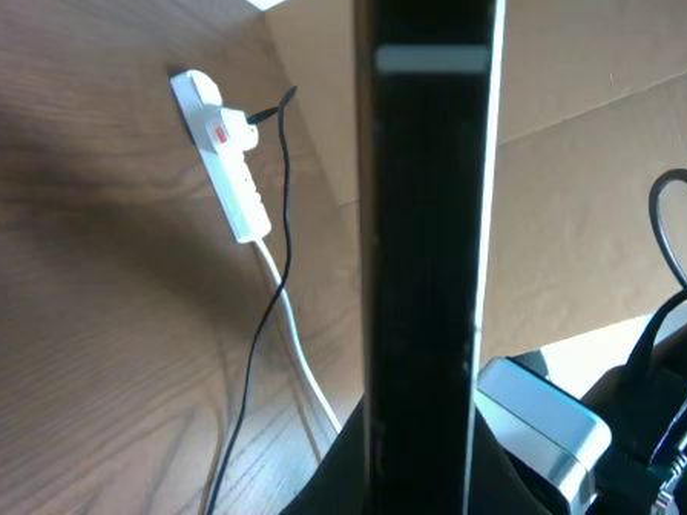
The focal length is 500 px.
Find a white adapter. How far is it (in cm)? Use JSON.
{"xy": [223, 134], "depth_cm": 55.0}
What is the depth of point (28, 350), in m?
0.304
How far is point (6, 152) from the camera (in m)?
0.336
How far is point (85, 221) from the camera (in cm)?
38.1
